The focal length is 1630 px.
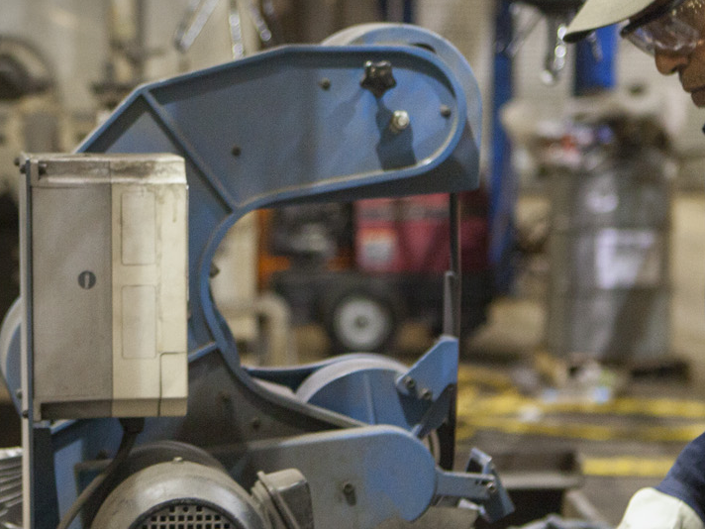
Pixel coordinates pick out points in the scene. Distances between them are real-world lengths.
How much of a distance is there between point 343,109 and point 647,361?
6.32 metres

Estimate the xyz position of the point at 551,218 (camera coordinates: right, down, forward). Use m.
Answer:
(1.00, -0.24, 8.45)

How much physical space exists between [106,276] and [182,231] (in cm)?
12

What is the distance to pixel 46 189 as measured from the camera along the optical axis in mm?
2065

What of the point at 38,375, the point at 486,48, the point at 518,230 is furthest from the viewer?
the point at 486,48

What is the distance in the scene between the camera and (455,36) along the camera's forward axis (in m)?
18.4

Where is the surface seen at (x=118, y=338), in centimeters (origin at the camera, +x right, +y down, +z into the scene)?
(-30, 10, 210)

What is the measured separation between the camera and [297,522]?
2320 mm

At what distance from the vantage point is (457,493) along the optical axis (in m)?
2.54

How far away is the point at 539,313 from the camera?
1231 cm

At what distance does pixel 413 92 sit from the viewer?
97.3 inches

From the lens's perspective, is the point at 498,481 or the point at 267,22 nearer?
the point at 498,481

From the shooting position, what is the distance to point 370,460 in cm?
243

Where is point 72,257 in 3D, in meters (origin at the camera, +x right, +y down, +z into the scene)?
(-0.36, -0.01, 2.07)

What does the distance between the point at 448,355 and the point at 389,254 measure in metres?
6.64

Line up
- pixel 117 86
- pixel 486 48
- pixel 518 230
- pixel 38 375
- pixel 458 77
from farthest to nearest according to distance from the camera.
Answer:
1. pixel 486 48
2. pixel 518 230
3. pixel 117 86
4. pixel 458 77
5. pixel 38 375

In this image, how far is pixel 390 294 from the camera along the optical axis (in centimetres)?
919

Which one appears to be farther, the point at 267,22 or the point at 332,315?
the point at 332,315

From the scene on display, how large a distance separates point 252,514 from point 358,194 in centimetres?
53

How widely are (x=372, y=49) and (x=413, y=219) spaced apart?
6.84 m

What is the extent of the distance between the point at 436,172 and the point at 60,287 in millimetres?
675

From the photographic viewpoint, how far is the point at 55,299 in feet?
6.81

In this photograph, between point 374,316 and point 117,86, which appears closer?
point 117,86
